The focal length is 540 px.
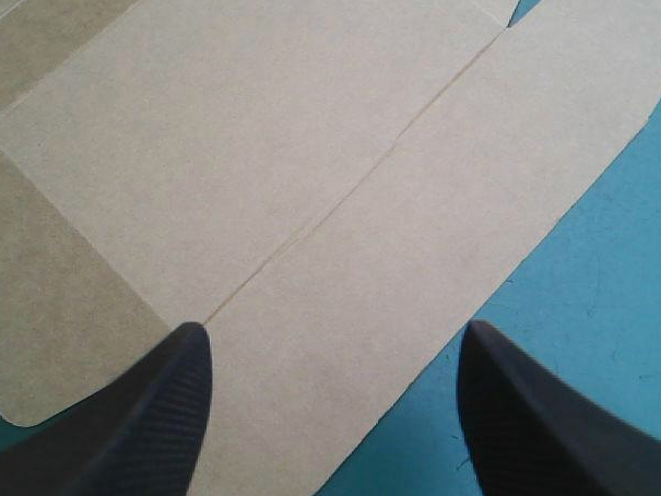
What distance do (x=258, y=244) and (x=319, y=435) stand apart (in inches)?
4.17

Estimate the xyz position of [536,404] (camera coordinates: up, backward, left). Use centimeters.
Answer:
(-2.4, -8.6, -3.2)

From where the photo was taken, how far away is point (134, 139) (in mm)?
326

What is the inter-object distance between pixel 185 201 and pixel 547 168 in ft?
0.69

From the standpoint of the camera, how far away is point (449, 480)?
0.871 feet

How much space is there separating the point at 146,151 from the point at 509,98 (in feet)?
0.73

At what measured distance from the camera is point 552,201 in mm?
299

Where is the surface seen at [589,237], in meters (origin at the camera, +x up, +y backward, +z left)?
(0.006, -0.292, -0.138)

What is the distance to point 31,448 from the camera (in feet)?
0.25

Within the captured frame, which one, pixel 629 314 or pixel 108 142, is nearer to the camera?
pixel 629 314

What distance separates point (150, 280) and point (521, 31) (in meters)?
0.27

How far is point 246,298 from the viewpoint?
0.974ft

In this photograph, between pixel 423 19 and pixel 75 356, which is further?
pixel 423 19

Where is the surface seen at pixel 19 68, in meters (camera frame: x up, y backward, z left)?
(0.116, -0.343, 0.201)

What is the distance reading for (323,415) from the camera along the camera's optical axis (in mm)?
277

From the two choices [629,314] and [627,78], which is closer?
[629,314]

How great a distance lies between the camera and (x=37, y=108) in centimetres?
33.7

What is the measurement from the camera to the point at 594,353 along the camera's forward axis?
277mm

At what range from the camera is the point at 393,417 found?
0.27m

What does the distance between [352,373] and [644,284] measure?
157 millimetres

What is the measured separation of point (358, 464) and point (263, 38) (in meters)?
0.26
